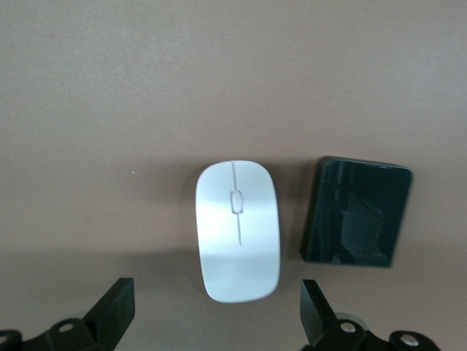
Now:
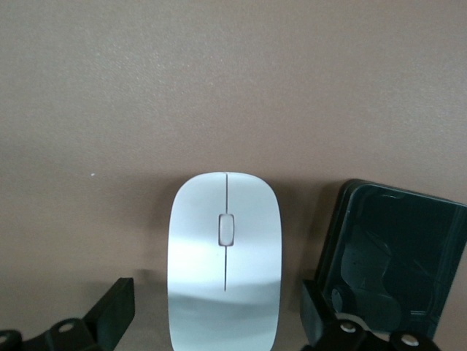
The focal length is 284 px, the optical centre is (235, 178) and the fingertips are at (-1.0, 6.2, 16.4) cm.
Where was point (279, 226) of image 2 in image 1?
[274, 196]
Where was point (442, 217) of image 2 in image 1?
[390, 178]
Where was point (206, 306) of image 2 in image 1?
[227, 262]
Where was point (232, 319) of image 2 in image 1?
[247, 267]
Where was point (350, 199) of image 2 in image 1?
[324, 172]
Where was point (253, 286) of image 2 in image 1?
[260, 240]
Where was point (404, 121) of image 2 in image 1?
[363, 108]
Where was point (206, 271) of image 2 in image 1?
[225, 233]
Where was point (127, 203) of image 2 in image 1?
[160, 191]
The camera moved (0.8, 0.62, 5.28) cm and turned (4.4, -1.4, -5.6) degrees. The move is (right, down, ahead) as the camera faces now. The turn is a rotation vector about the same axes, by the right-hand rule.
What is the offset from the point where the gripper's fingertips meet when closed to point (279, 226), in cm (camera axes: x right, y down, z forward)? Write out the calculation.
Match in image 1: (274, 196)
Lens distortion: small
With the camera's turn undone = (274, 196) rotated by (-4.4, 1.4, 5.6) degrees = (278, 222)
Parallax in y = 222 - 226 = -4 px, too small to triangulate
Depth by eye ≈ 14.7 cm
Right of the camera = (x - centre x) * depth / focal length = (279 - 235) * 14.7 / 284 = 2.3 cm
Down from the camera = (y - centre y) * depth / focal length = (226 - 178) * 14.7 / 284 = 2.5 cm
From the fingertips = (right, down, depth) - fingertips = (2.3, 2.5, 14.7) - (-1.0, 6.2, 16.4) = (3.3, -3.7, -1.7) cm
If I closed now, would that point be between the fingertips? no
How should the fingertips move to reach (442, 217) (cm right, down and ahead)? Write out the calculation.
Match in image 1: (390, 178)
Lens distortion: small
With the camera's turn undone = (390, 178) rotated by (-4.4, 1.4, 5.6) degrees = (398, 216)
Parallax in x = 398 - 442 = -44 px
Pixels from centre = 398 - 235 = 163 px
Depth = (focal length * move right - pixels from centre * move ahead) / parallax = (284 * 0.8 - 163 * 5.28) / (-44) = (227.2 - 860.64) / (-44) = -633.44 / (-44) = 14.4 cm
Right of the camera = (x - centre x) * depth / focal length = (442 - 235) * 14.4 / 284 = 10.5 cm
Down from the camera = (y - centre y) * depth / focal length = (217 - 178) * 14.4 / 284 = 2.0 cm
From the fingertips = (right, down, depth) - fingertips = (10.5, 2.0, 14.4) - (-1.0, 6.2, 16.4) = (11.5, -4.2, -2.0) cm
If I closed now, would that point be between the fingertips? no
